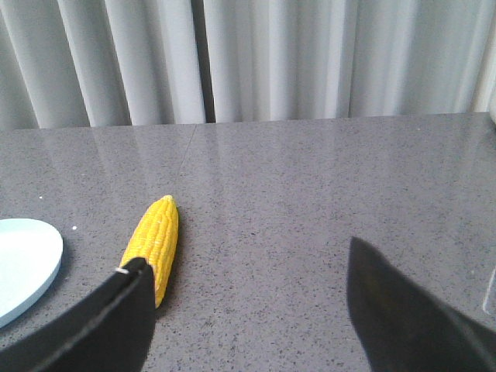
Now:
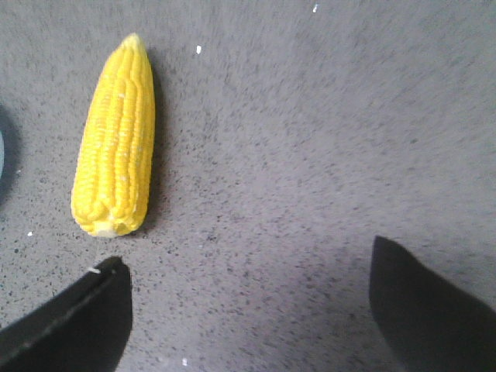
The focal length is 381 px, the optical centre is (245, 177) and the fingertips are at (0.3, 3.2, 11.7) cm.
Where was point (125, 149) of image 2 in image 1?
[157, 250]
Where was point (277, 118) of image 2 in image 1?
[262, 249]
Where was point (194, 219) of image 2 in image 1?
[196, 311]
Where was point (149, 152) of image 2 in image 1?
[171, 259]
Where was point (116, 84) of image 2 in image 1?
[156, 216]
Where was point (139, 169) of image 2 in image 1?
[164, 265]
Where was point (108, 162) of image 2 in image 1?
[145, 255]
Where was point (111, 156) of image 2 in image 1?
[148, 253]
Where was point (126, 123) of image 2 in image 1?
[160, 237]
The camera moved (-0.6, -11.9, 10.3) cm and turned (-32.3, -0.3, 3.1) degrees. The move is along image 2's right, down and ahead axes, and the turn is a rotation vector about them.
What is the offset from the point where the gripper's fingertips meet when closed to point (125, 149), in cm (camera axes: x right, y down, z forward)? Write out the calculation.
In image 1: (157, 250)
Lens distortion: small
Without the rotation = (157, 250) rotated by (32.3, 0.3, -3.1) degrees = (153, 33)
Parallax in y = 33 - 149 = -116 px
Pixels from centre = 33 - 177 = -144 px
Depth = (focal length * move down - pixels from centre * move ahead) / parallax = (381 * (-11.9) - (-144) * 10.3) / (-116) = (-4533.9 - (-1483.2)) / (-116) = -3050.7 / (-116) = 26.3 cm
Right of the camera = (x - centre x) * depth / focal length = (125 - 245) * 26.3 / 381 = -8.3 cm
Down from the camera = (y - centre y) * depth / focal length = (149 - 177) * 26.3 / 381 = -1.9 cm
From the fingertips = (right, down, depth) - fingertips = (-8.3, -1.9, 26.3) - (0.3, 3.2, 11.7) = (-8.6, -5.1, 14.6) cm
Between the fingers? no
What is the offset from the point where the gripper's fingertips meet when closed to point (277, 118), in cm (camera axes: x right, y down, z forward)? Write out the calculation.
In image 1: (262, 249)
Lens distortion: small
Without the rotation = (262, 249) rotated by (32.3, 0.3, -3.1) degrees = (263, 25)
Parallax in y = 25 - 118 = -93 px
Pixels from centre = 25 - 177 = -152 px
Depth = (focal length * move down - pixels from centre * move ahead) / parallax = (381 * (-11.9) - (-152) * 10.3) / (-93) = (-4533.9 - (-1565.6)) / (-93) = -2968.3 / (-93) = 31.9 cm
Right of the camera = (x - centre x) * depth / focal length = (277 - 245) * 31.9 / 381 = 2.7 cm
Down from the camera = (y - centre y) * depth / focal length = (118 - 177) * 31.9 / 381 = -4.9 cm
From the fingertips = (right, down, depth) - fingertips = (2.7, -4.9, 31.9) - (0.3, 3.2, 11.7) = (2.4, -8.1, 20.2) cm
Between the fingers? no
